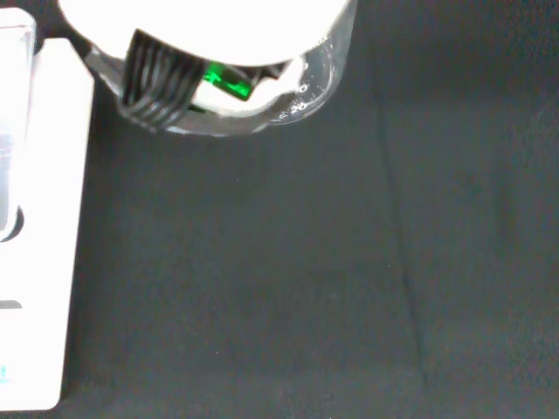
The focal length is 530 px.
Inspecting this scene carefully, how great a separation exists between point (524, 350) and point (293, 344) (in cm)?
14.9

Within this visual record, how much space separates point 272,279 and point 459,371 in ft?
0.439

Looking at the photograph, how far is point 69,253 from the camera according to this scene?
1.189ft

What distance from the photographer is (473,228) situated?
377 mm

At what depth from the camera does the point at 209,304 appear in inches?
14.20

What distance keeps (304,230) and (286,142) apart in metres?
0.071

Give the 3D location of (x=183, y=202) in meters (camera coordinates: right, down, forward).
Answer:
(-0.071, -0.005, 0.387)

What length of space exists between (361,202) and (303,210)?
0.042m

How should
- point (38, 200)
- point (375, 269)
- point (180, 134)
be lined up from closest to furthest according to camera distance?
point (38, 200)
point (375, 269)
point (180, 134)

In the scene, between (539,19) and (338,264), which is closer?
(338,264)

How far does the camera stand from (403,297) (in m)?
0.360

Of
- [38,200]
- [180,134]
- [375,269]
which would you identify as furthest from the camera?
[180,134]

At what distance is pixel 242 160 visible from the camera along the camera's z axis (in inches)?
15.66

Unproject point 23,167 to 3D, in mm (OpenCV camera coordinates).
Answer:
(-156, -26, 325)

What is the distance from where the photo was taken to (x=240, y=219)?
381 millimetres

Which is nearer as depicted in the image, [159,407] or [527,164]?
[159,407]

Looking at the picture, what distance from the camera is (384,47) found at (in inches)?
16.95

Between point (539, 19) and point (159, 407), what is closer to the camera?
point (159, 407)

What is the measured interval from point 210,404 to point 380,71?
0.907 ft

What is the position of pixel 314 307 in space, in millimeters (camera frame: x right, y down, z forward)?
(22, 66, 359)

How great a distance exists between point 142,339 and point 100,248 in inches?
2.82

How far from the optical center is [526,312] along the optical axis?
35.6cm

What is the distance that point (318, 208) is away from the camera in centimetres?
38.4
